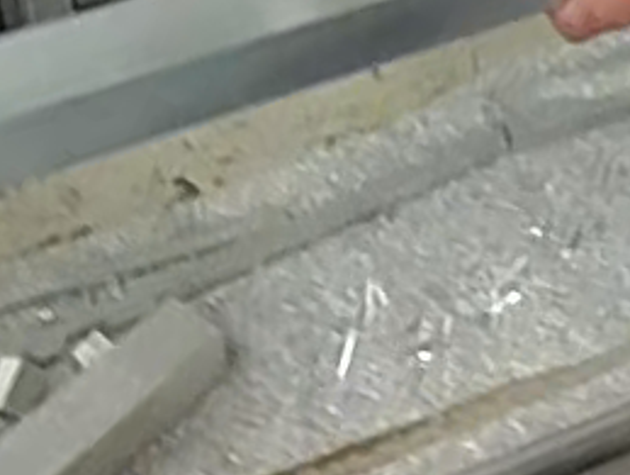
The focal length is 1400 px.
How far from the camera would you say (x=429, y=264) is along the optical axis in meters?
1.066

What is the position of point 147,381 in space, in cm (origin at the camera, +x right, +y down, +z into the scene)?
(-11.6, 9.9, 98.4)

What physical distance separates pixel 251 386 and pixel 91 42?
523 mm

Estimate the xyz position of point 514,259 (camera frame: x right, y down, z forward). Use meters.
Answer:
(0.153, 0.017, 1.065)

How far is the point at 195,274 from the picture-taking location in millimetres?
1099

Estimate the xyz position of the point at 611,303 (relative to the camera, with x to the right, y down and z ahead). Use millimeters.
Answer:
(220, 49, 1029)

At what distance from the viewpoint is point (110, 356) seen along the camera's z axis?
98.4cm

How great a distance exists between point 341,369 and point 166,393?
0.129 m

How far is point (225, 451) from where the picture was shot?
3.271ft

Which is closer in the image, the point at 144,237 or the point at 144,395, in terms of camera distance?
the point at 144,395

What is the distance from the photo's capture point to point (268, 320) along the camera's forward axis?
1055mm

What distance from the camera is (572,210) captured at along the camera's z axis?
109.5 centimetres

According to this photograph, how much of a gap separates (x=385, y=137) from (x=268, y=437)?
0.270m

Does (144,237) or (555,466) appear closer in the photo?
(555,466)

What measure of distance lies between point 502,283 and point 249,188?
0.713ft

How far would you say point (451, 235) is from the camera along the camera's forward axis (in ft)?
3.558

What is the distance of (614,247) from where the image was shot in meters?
1.072

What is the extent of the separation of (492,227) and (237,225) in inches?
7.84

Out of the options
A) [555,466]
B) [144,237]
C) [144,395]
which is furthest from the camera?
[144,237]

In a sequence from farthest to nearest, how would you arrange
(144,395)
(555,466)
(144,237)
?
(144,237)
(144,395)
(555,466)

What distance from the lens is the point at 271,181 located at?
3.668 ft
